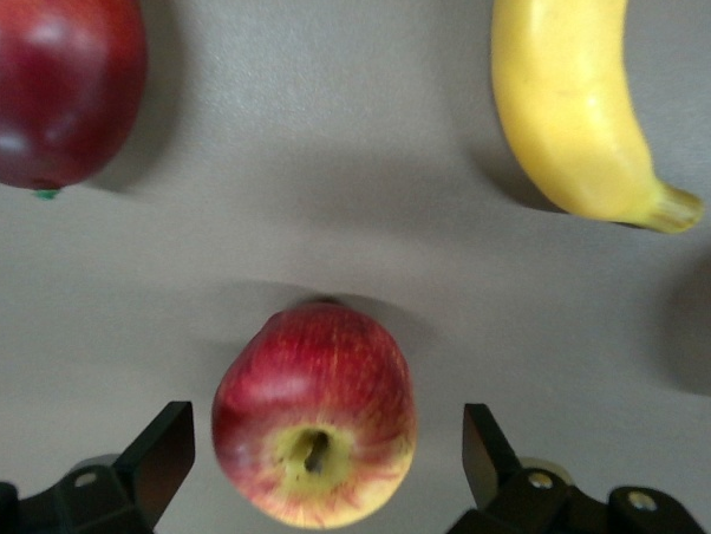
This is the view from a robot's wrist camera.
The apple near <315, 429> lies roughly 0.019 meters from the fingertips.
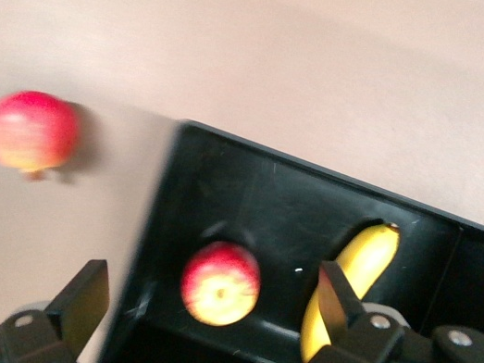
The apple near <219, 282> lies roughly 0.174 meters from the fingertips.
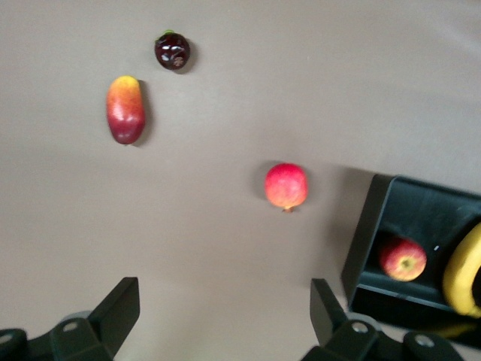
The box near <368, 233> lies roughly 0.373 meters from the fingertips.
